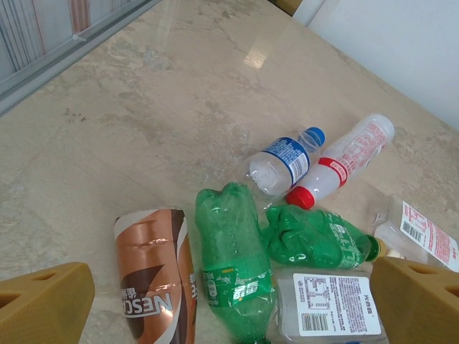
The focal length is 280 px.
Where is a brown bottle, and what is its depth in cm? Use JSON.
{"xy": [155, 264], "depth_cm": 20.4}
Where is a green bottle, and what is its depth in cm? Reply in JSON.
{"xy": [237, 265], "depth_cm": 22.9}
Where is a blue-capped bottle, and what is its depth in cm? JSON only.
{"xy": [270, 172], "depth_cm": 28.9}
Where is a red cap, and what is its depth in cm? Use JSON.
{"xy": [300, 197], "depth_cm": 32.7}
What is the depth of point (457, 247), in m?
0.36
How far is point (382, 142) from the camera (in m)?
0.39
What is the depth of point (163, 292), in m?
0.20
